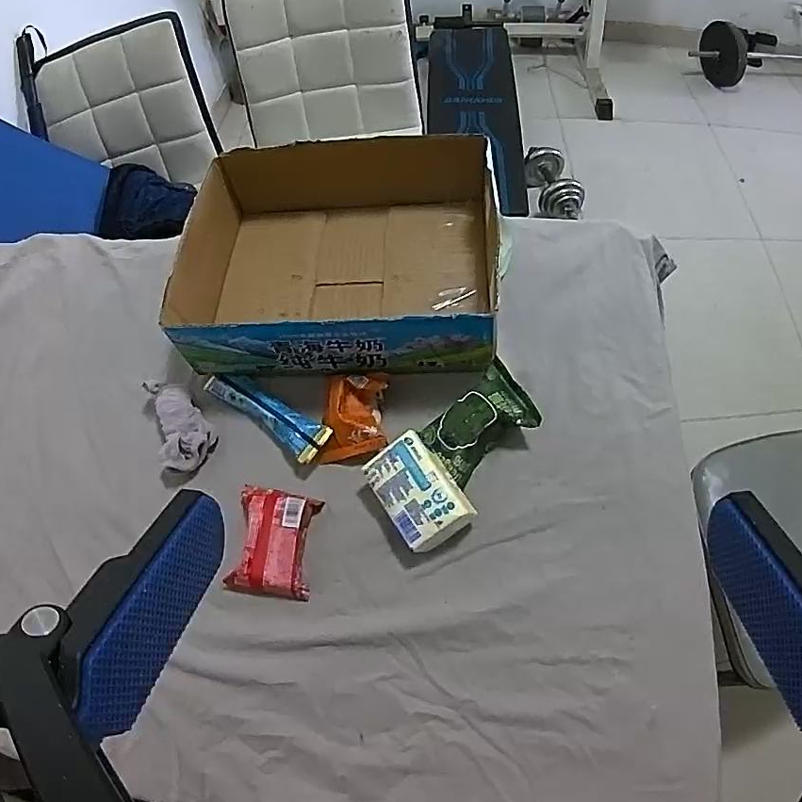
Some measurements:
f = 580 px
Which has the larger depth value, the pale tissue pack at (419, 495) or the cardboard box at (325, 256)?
It would be the cardboard box.
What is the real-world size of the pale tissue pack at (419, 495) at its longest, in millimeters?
My estimate is 123 millimeters.
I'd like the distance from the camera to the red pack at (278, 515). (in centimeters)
Estimated at 61.0 centimeters.
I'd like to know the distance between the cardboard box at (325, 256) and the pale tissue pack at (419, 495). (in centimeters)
About 36.0 centimeters.
